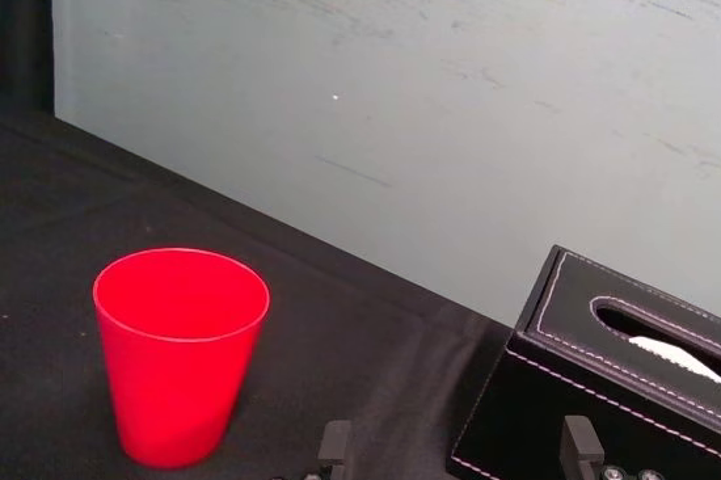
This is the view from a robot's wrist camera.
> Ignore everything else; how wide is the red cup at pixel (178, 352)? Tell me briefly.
Somewhere near 56mm.
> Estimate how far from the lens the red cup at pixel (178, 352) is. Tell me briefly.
181mm.
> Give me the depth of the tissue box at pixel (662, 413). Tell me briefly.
219mm from the camera.
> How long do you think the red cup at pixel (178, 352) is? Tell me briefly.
Roughly 94mm at its longest.
